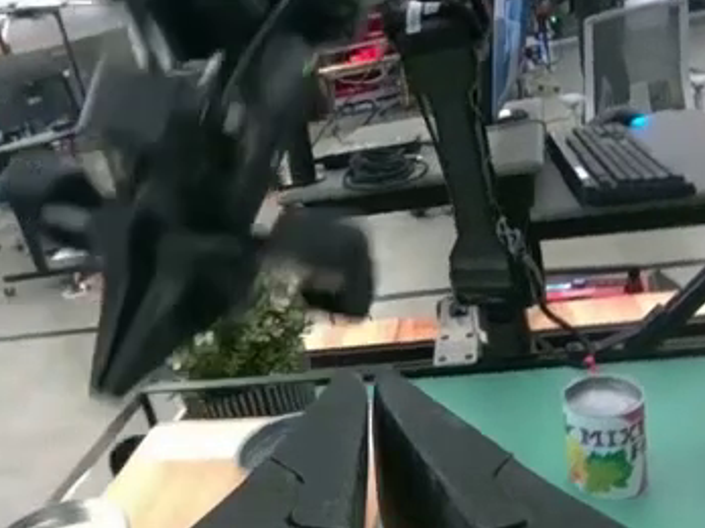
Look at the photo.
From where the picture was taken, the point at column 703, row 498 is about 0.54m away.
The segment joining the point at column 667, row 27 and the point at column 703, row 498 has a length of 3.57m.
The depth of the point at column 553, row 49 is 4.11m.
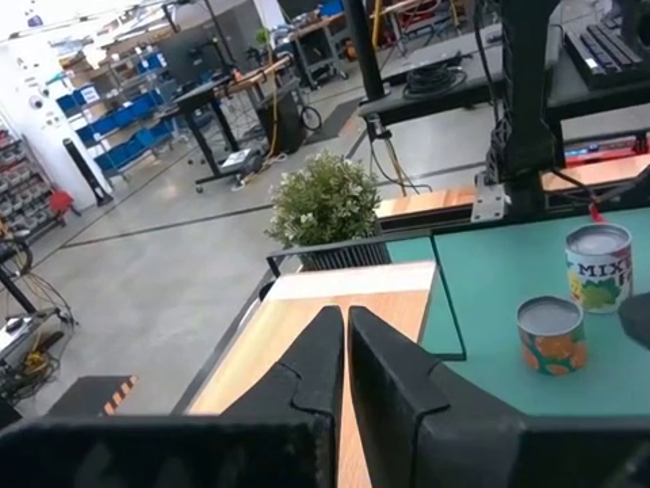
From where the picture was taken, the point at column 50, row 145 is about 4.91m away.
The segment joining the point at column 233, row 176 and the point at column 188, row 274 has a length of 1.88m.
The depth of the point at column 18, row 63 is 4.62m.
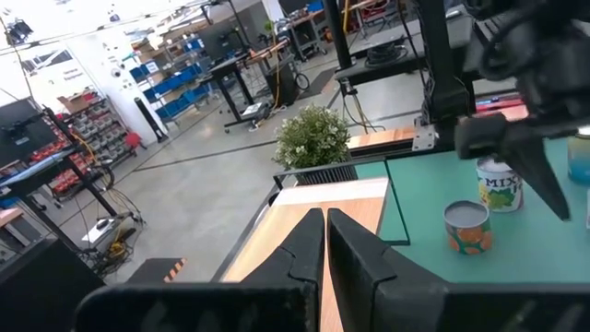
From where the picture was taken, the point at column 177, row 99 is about 5.33m away.
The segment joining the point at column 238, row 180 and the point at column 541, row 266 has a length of 2.89m.
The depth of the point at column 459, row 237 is 0.45m.
